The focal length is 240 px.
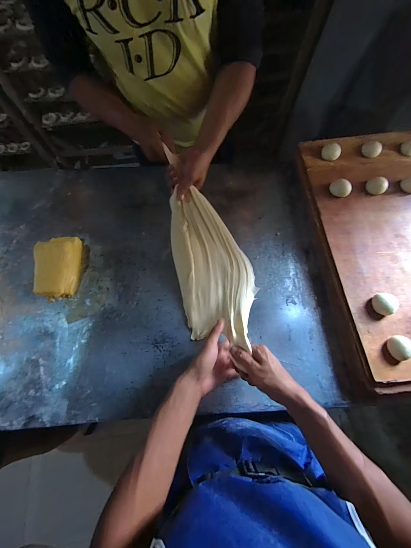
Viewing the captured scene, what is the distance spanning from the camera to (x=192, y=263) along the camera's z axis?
1.831 feet

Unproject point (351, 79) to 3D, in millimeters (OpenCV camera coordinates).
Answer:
(665, -887, 1094)

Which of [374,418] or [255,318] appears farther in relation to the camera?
[374,418]

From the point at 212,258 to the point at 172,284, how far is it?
112 millimetres

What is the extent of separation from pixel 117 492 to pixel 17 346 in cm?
37.4

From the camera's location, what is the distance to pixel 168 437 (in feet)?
1.215

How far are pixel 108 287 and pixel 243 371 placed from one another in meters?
0.352

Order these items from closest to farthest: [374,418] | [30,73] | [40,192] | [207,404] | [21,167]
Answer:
[207,404] → [40,192] → [374,418] → [30,73] → [21,167]

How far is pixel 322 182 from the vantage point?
0.594 m

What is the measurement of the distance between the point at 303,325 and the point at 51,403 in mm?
550

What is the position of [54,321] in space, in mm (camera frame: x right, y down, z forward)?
(-339, 106, 541)

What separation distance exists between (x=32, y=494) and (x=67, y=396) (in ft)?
4.307

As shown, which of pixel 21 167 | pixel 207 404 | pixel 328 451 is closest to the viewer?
pixel 328 451

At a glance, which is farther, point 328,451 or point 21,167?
point 21,167

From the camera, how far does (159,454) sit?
0.356m

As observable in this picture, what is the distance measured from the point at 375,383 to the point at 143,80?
2.721 feet

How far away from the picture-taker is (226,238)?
0.587 meters

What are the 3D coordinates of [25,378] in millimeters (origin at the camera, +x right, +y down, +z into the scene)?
(-373, 217, 498)

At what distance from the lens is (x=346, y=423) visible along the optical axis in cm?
125.4

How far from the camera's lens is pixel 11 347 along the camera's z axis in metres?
0.527

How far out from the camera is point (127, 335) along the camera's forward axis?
52.6 cm

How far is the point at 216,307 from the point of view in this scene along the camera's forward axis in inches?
20.92

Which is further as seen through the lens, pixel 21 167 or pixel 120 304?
pixel 21 167
